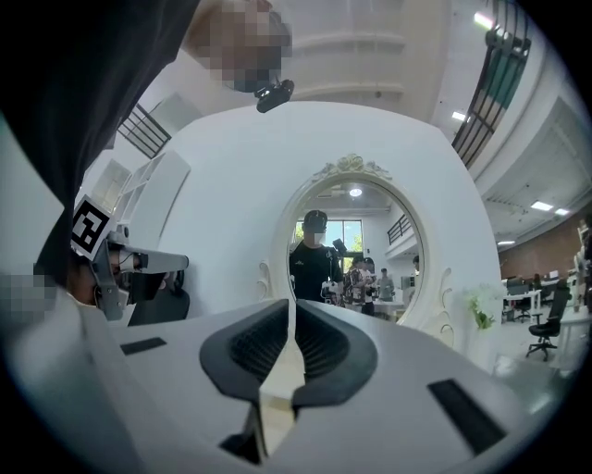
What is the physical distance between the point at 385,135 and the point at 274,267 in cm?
77.9

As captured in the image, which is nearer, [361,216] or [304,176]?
[361,216]

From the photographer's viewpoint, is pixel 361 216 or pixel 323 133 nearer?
pixel 361 216

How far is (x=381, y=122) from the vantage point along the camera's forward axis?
571 millimetres

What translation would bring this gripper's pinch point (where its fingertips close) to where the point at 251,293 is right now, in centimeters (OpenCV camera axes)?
(-15.7, 15.4, 35.8)

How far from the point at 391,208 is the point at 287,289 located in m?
0.45

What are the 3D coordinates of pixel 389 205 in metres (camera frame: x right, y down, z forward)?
(0.332, -0.104, 0.444)

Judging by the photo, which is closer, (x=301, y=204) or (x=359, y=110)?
(x=301, y=204)

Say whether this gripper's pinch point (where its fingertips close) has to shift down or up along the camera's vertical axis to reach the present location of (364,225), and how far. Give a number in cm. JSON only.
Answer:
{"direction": "up", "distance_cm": 8.6}

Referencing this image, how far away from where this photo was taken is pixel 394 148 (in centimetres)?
49.2

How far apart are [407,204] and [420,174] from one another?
187 millimetres

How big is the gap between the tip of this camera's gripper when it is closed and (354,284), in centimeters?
35.8

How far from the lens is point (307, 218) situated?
0.49 meters

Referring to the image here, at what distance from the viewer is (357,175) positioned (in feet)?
1.54

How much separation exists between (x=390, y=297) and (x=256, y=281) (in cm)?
43.8

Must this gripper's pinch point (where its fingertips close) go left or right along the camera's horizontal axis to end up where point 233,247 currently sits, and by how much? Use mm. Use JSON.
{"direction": "left", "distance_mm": 255}

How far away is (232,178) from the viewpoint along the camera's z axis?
695 millimetres

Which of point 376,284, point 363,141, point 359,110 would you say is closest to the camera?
point 376,284

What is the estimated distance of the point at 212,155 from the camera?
87.5cm

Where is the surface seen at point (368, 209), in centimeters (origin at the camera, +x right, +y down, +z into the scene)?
(25.4, -9.1, 46.4)

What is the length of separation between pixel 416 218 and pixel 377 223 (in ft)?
0.42

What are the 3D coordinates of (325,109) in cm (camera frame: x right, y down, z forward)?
(18.2, -82.3, 72.8)

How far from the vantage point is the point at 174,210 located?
78.3cm

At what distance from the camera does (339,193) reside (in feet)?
1.65

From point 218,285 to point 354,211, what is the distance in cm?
60.1

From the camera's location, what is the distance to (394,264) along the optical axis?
0.38 metres

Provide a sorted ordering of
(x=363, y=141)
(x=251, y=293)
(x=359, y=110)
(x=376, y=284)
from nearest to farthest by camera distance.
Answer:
(x=376, y=284)
(x=251, y=293)
(x=363, y=141)
(x=359, y=110)
